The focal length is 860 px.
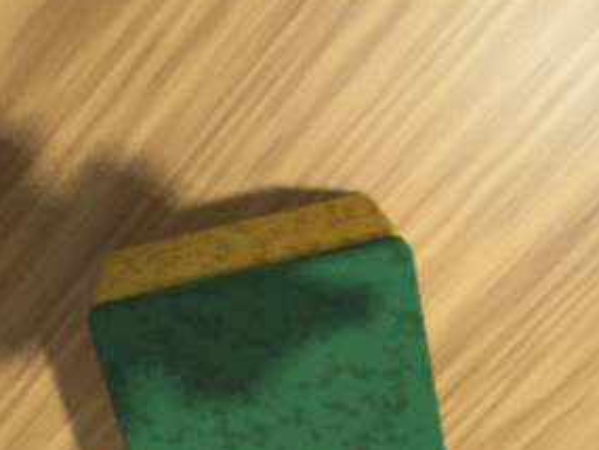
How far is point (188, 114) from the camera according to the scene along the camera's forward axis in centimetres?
19.3

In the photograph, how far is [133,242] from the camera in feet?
0.66

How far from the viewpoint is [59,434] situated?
21.2 centimetres

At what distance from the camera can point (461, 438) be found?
0.740 ft

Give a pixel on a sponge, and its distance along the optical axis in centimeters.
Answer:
(286,440), 17.6 centimeters

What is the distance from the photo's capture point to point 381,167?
202 mm
